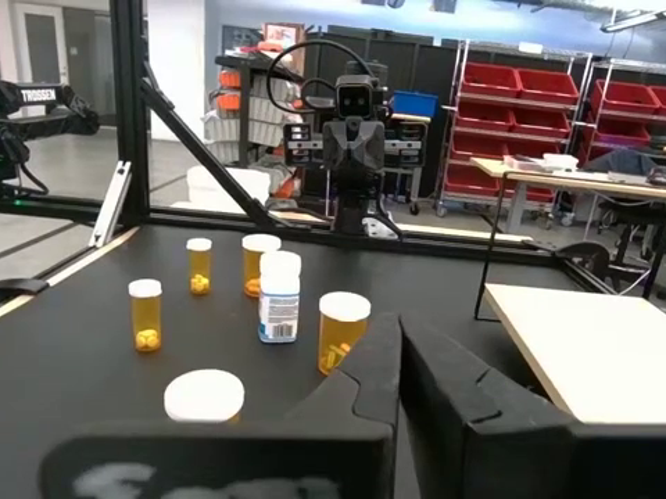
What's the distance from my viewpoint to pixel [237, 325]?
19 in.
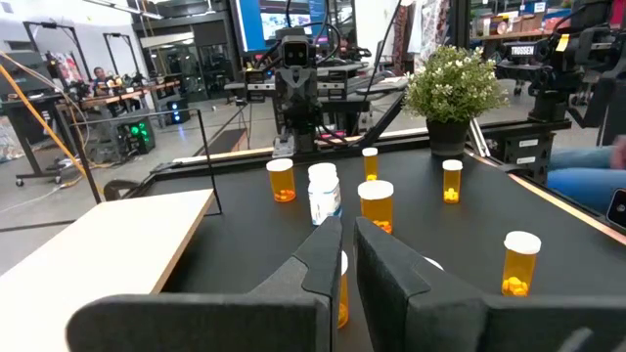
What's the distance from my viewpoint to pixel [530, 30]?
158 in.
